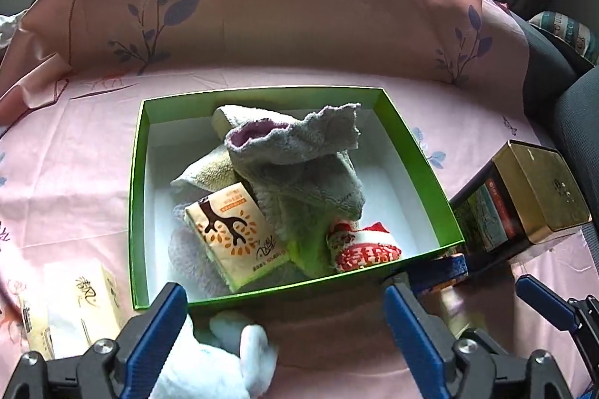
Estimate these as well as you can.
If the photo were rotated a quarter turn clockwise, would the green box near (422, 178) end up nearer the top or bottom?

bottom

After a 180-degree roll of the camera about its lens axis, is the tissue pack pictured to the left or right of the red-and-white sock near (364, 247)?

right

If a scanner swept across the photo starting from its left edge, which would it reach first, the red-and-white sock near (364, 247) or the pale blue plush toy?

the pale blue plush toy

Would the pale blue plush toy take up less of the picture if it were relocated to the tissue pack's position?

yes

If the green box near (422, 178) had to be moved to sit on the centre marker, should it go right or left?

left

